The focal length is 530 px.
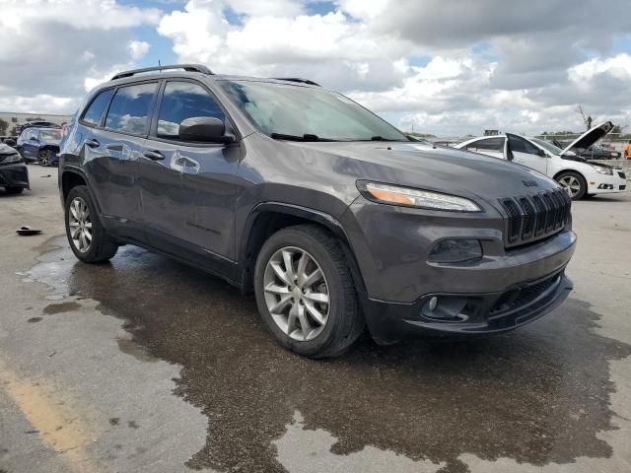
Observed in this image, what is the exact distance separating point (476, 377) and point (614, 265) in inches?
143

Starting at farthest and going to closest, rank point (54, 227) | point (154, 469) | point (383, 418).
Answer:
1. point (54, 227)
2. point (383, 418)
3. point (154, 469)

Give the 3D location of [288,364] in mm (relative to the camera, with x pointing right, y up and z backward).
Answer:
(-162, -764, -3191)

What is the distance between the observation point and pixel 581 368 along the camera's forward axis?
3.24 m

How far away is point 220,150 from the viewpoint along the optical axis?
11.6 ft

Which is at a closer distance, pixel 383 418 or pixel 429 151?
pixel 383 418

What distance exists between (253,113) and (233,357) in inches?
63.1

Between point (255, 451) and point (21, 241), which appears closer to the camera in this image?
point (255, 451)

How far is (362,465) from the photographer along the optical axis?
7.43ft

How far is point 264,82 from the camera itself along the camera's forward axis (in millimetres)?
4188

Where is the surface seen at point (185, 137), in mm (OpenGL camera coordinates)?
(-842, 643, -3461)

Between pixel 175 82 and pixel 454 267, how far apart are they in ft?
8.97

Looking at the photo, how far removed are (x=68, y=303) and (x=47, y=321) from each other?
0.43 m

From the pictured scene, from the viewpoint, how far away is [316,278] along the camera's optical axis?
3.06 meters

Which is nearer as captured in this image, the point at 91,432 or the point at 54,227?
the point at 91,432

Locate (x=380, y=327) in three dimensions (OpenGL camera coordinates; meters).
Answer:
(0.35, -0.49, -2.85)

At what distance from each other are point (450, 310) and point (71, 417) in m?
1.95

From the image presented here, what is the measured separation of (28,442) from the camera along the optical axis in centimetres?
237

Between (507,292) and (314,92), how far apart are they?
2.42 meters

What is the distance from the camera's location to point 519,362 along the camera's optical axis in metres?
3.30

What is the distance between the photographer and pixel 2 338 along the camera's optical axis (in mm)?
3504

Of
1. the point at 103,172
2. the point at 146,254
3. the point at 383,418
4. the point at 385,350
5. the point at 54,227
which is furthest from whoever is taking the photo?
the point at 54,227

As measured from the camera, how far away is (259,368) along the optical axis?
10.3 ft
